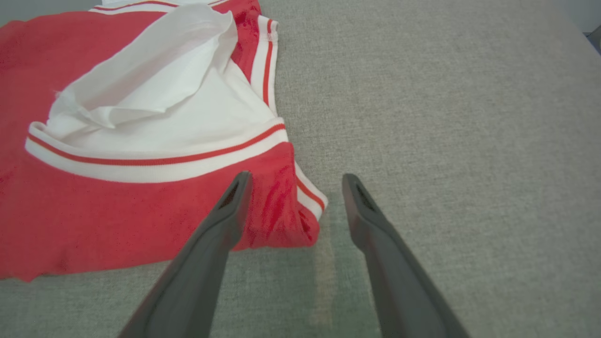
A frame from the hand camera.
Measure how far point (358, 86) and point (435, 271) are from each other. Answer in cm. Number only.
12
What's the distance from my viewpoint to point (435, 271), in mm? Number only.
118
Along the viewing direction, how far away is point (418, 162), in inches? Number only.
5
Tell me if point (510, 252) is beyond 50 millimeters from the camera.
yes
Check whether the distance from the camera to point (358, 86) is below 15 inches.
yes
